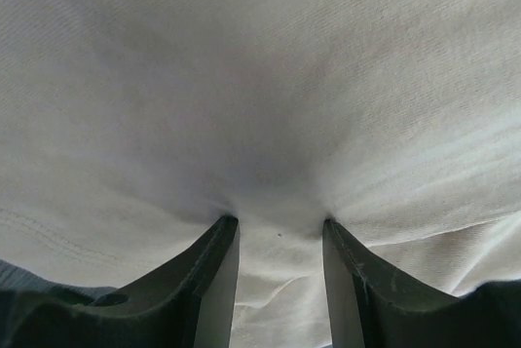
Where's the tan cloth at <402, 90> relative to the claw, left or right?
right
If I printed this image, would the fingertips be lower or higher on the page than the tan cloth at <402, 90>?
lower
